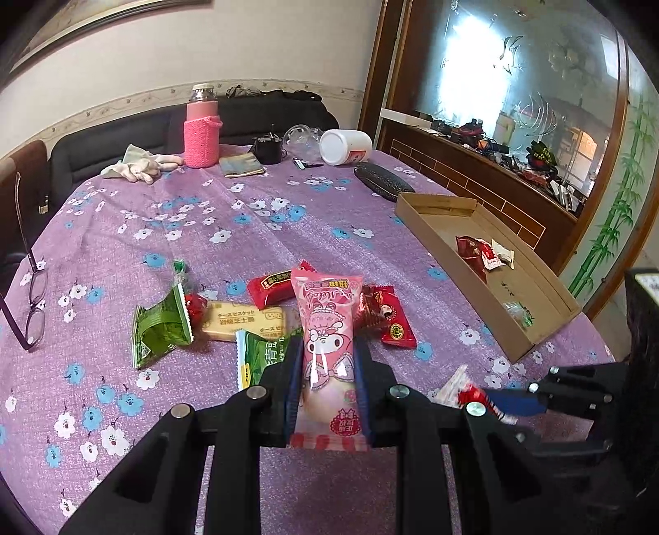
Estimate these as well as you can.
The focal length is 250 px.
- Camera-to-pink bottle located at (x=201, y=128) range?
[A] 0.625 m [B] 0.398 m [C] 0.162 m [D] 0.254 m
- [B] 0.398 m
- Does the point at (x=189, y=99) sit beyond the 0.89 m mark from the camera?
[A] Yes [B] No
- [B] No
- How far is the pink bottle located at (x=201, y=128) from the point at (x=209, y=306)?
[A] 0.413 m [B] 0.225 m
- [A] 0.413 m
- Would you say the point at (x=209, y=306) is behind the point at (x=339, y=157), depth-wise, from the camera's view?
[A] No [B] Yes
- [A] No
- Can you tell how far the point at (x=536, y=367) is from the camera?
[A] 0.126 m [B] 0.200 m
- [B] 0.200 m
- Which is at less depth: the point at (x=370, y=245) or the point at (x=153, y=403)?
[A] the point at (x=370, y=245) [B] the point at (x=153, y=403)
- [B] the point at (x=153, y=403)
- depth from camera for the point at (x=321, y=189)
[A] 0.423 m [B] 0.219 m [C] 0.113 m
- [A] 0.423 m
